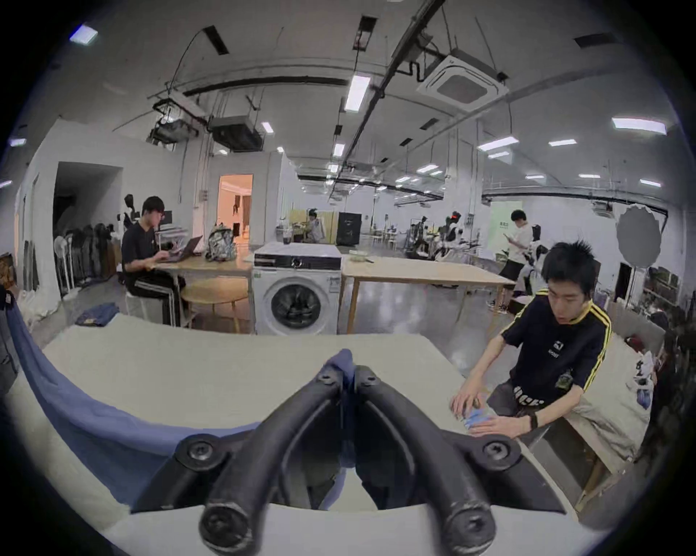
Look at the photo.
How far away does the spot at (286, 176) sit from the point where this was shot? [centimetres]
630.7 centimetres
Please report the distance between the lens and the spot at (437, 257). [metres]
4.285 metres
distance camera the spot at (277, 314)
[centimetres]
140.2 centimetres
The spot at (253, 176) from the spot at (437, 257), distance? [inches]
217.1 inches
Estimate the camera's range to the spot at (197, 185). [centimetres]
442.5 centimetres
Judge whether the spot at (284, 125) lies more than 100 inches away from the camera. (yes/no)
Yes
